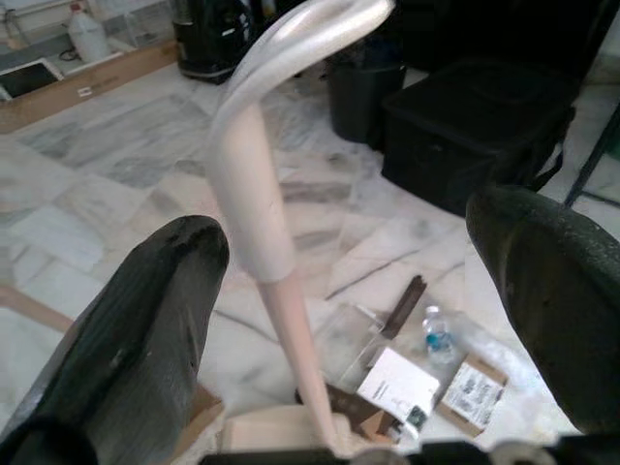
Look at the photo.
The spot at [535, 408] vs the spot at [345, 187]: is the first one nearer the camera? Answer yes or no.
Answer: Yes
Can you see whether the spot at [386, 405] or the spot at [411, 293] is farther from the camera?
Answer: The spot at [411, 293]
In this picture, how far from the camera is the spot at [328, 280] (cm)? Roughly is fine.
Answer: About 93 cm
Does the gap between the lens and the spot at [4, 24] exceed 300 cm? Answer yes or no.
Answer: No
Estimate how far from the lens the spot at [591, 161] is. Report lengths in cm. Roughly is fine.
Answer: About 83 cm
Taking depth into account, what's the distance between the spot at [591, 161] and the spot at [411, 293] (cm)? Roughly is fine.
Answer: About 48 cm
